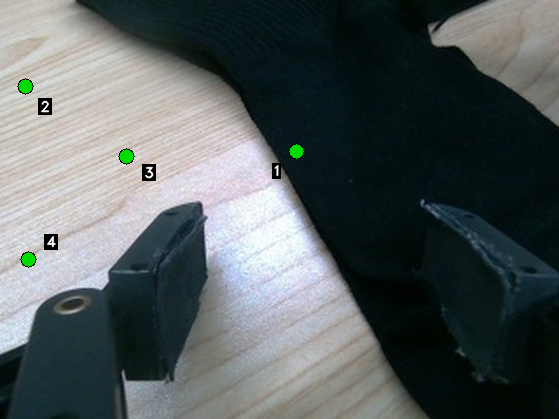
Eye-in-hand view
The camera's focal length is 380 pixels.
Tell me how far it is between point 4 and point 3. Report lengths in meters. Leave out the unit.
0.043

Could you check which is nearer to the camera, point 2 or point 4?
point 4

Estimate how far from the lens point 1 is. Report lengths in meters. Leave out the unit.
0.113

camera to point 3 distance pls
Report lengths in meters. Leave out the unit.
0.127

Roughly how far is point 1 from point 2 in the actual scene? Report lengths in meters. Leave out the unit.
0.110

